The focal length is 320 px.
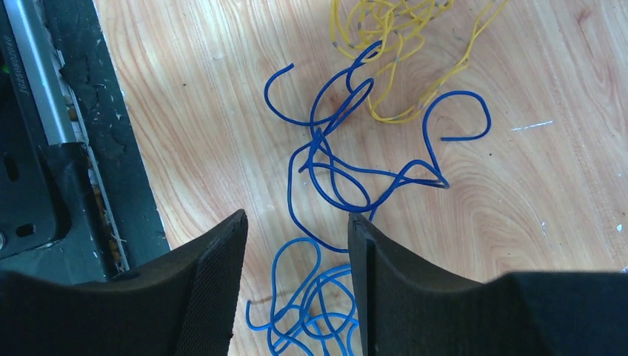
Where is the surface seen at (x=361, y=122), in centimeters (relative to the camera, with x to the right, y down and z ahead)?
(2.8, -3.0, 17.6)

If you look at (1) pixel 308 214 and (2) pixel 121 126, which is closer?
(1) pixel 308 214

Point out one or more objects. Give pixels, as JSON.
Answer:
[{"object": "blue cable", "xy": [333, 170]}]

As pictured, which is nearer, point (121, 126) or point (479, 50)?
point (479, 50)

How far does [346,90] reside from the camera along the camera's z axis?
0.176m

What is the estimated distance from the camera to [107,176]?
19.9 cm

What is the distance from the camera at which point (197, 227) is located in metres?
0.177

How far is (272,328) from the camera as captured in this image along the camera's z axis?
0.174m

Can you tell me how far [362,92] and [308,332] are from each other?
0.443ft

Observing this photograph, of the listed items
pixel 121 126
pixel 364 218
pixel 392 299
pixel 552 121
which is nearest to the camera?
pixel 392 299

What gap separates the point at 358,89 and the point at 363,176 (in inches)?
1.89

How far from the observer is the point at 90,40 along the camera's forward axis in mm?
197

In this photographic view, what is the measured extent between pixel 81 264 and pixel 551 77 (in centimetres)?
28.2

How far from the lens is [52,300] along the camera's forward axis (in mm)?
39

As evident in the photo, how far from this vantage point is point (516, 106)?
173mm

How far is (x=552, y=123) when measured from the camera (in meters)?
0.172

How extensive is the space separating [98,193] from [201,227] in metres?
0.074

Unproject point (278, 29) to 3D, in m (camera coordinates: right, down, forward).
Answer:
(-0.019, -0.082, 0.179)
